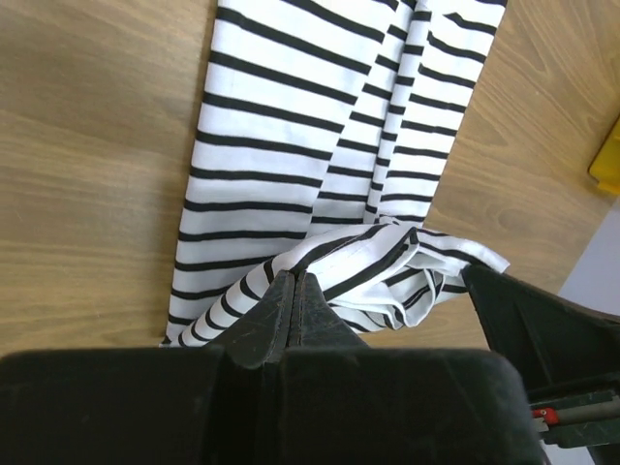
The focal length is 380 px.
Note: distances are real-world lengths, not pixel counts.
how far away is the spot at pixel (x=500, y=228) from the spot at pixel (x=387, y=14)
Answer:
Close to 30.7 cm.
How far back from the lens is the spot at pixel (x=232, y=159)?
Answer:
I'd say 20.4 cm.
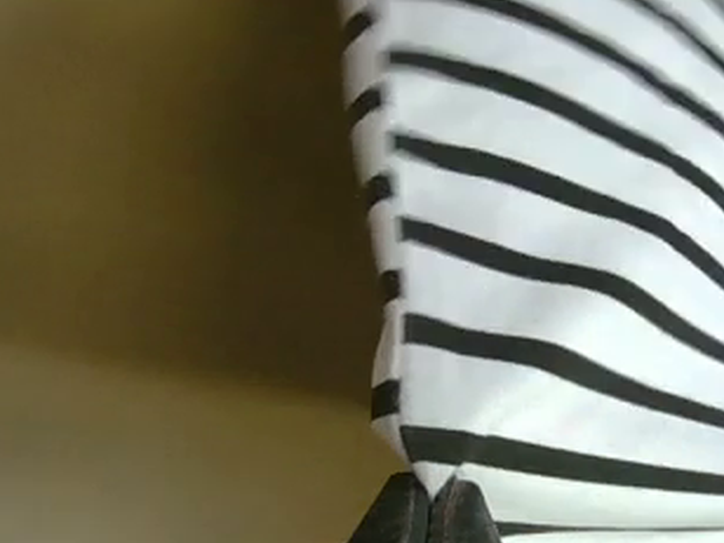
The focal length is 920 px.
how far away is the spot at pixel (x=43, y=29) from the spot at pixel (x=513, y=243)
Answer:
Close to 11.3 cm.
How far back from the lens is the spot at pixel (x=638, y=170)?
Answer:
I'd say 26.5 cm.
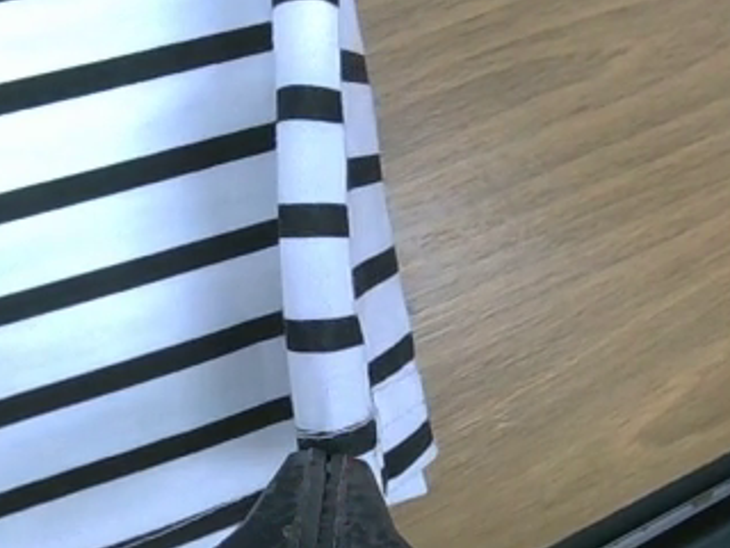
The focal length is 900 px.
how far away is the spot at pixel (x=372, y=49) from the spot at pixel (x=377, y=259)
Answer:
Close to 4.4 cm.
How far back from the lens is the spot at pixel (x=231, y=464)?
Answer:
I'd say 18.5 cm.
